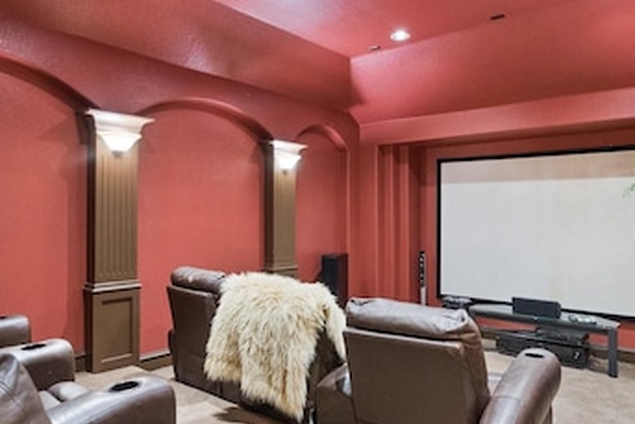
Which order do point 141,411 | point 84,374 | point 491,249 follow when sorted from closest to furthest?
1. point 141,411
2. point 84,374
3. point 491,249

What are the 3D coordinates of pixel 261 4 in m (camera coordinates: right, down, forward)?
(-0.44, -1.67, 3.98)

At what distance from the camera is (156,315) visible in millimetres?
4445

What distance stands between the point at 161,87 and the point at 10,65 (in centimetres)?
114

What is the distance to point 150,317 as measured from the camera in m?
4.41

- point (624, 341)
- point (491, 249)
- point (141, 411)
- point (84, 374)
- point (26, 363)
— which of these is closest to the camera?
point (141, 411)

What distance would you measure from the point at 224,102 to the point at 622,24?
140 inches

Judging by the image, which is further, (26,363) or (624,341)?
(624,341)

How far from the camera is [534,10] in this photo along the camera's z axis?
3861 mm

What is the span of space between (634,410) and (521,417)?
2.14m

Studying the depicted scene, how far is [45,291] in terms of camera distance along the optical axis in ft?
12.6

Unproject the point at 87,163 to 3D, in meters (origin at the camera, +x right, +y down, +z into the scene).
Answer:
(-1.87, -0.39, 4.06)

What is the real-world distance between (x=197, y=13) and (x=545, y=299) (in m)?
4.40

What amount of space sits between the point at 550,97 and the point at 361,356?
3.80m

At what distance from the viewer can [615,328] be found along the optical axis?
4.23 m

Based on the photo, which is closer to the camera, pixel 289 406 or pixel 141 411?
pixel 141 411

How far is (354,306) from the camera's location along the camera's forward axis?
2336 millimetres

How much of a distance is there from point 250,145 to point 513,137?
9.81 feet

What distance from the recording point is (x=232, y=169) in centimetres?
514

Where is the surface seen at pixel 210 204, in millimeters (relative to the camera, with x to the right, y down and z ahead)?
(-1071, -64, 4930)

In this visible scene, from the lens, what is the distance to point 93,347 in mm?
3945

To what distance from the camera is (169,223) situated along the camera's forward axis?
4.60 meters
